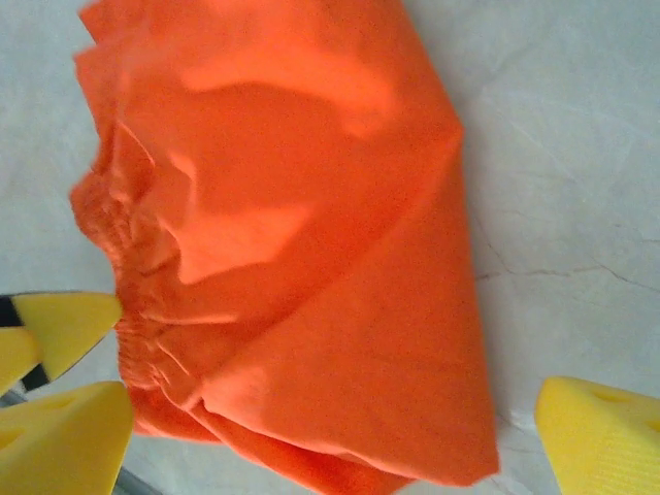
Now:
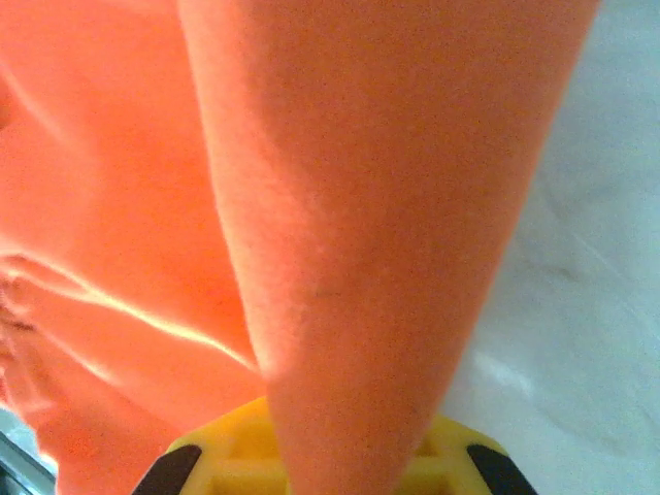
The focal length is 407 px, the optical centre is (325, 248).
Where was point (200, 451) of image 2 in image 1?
on the gripper
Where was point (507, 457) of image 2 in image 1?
on the gripper
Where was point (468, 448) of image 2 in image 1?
on the gripper
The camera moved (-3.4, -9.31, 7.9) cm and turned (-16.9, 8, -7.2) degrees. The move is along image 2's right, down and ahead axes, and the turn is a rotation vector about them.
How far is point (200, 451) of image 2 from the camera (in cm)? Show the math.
Match in image 1: it moves with the camera, so can't triangulate
Depth by eye ≈ 6.2 cm
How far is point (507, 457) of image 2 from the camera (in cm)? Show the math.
Match in image 1: it moves with the camera, so can't triangulate
Depth by eye ≈ 6.0 cm
